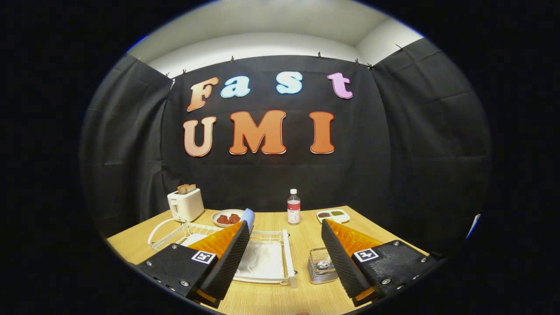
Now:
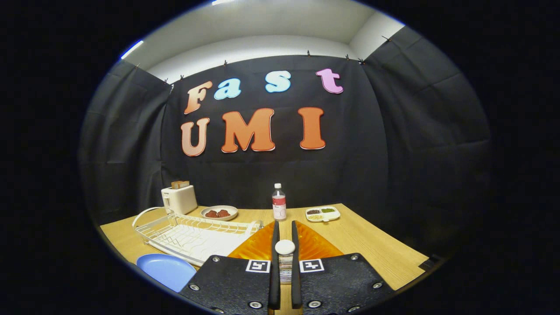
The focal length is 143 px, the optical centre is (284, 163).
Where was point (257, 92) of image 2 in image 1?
[266, 92]
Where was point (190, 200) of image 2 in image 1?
[197, 204]
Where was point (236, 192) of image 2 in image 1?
[243, 195]
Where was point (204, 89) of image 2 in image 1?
[209, 85]
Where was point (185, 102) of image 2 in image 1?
[188, 98]
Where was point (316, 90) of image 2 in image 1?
[327, 94]
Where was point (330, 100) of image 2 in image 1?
[340, 105]
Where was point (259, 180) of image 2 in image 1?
[268, 183]
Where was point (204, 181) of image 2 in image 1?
[209, 183]
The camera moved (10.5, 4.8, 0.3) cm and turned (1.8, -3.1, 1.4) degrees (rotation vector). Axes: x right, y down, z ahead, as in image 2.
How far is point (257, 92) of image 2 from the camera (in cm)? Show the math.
Match in image 1: (266, 92)
Lens distortion: too large to triangulate
Estimated depth ≈ 84.1 cm
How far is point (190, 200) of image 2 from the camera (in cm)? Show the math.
Match in image 1: (197, 204)
Lens distortion: too large to triangulate
Estimated depth ≈ 67.0 cm
